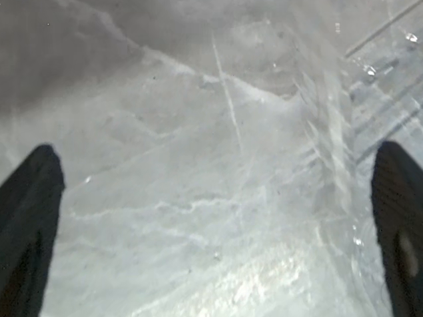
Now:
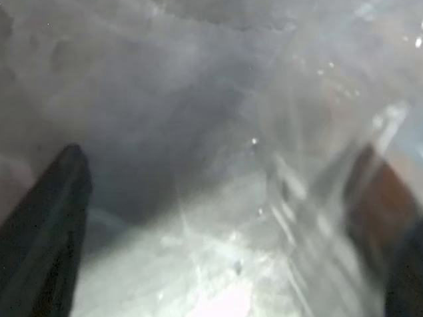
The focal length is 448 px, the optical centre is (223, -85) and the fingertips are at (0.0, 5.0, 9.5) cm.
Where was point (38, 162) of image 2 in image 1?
[116, 14]
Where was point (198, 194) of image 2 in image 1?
[228, 47]
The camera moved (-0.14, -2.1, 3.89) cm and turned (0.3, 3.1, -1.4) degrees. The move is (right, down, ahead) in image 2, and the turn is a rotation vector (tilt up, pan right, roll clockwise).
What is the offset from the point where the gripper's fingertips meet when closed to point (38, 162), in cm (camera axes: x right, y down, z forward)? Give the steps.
Match in image 1: (116, 14)
Lens distortion: small
Without the rotation = (116, 14) rotated by (-0.3, -3.1, 1.4) degrees = (87, 15)
Disparity in y = 15 − 162 = -147 px
Pixels from centre = 15 − (-85) = 100 px
Depth = (focal length × move down − pixels from centre × move ahead) ÷ disparity = (448 × (-2.1) − 100 × 3.89) ÷ (-147) = (-940.8 − 389) ÷ (-147) = -1329.8 ÷ (-147) = 9.0 cm
Right of the camera ≈ -3.7 cm
Down from the camera ≈ 4.7 cm
Offset = (right, down, depth) − fingertips = (-3.7, 4.7, 9.0) − (0.0, 5.0, 9.5) = (-3.7, -0.3, -0.5) cm
If I closed now, would that point be between the fingertips? maybe
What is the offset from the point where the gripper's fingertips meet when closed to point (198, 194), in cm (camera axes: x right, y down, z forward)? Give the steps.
Match in image 1: (228, 47)
Lens distortion: small
Without the rotation = (228, 47) rotated by (-0.3, -3.1, 1.4) degrees = (200, 49)
Disparity in y = 49 − 194 = -145 px
Pixels from centre = 49 − (-85) = 134 px
Depth = (focal length × move down − pixels from centre × move ahead) ÷ disparity = (448 × (-2.1) − 134 × 3.89) ÷ (-145) = (-940.8 − 521.26) ÷ (-145) = -1462.06 ÷ (-145) = 10.1 cm
Right of the camera ≈ -0.6 cm
Down from the camera ≈ 5.9 cm
Offset = (right, down, depth) − fingertips = (-0.6, 5.9, 10.1) − (0.0, 5.0, 9.5) = (-0.6, 0.9, 0.6) cm
If I closed now, would that point be between the fingertips? maybe
